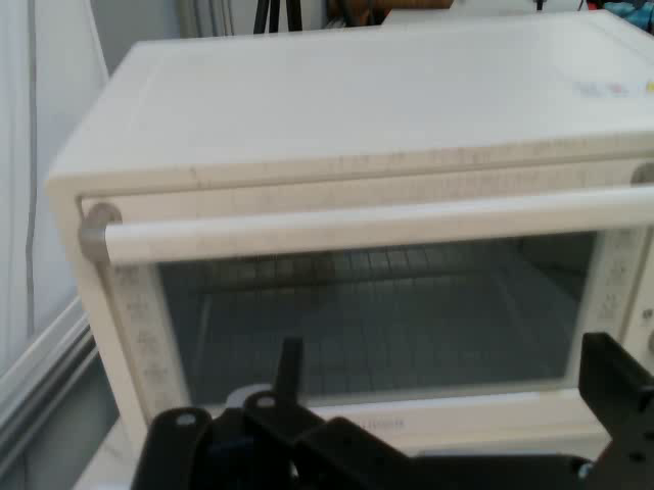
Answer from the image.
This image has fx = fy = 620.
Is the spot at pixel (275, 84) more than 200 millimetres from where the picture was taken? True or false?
true
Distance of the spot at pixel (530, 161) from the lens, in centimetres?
41.3 centimetres
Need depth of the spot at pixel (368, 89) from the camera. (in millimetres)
509 millimetres
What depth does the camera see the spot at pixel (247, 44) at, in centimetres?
64.7 centimetres
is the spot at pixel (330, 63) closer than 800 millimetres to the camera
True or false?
true
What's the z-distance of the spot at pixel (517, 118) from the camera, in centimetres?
43.6 centimetres
